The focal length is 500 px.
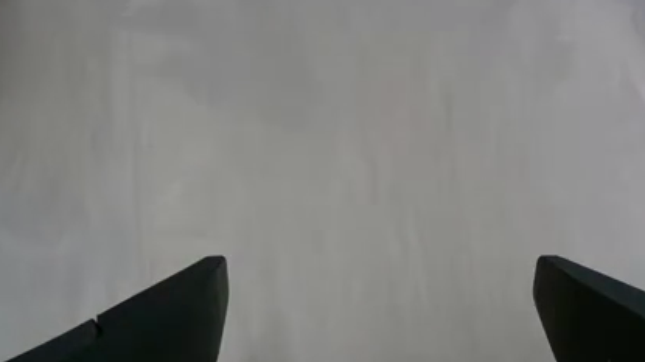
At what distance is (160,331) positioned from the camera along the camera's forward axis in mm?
74

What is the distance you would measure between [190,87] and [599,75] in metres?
0.171

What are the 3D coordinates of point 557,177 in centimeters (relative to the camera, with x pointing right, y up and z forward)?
(8.9, 0.1, 18.7)

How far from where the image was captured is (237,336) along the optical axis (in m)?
0.152

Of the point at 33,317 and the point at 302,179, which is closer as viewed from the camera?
the point at 33,317

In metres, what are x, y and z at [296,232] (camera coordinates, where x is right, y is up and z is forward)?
(-0.009, -0.017, 0.169)

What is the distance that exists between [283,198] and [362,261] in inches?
1.39

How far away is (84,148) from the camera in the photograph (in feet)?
0.588

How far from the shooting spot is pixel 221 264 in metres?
0.102

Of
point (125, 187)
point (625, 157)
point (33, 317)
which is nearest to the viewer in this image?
point (33, 317)

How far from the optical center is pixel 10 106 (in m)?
0.185

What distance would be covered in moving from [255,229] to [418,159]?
0.065 metres

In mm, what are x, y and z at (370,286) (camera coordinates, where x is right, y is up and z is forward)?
(16, -34, 162)

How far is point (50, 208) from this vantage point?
0.167 meters

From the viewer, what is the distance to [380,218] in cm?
17.4

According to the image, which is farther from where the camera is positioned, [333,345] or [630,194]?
[630,194]

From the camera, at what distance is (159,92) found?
19.3cm

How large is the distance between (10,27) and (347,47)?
0.443ft

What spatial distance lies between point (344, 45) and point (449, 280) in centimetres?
10.6

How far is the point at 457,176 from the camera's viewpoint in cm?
18.5

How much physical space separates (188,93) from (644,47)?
0.201 metres

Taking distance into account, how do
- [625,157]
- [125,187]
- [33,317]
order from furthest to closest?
1. [625,157]
2. [125,187]
3. [33,317]
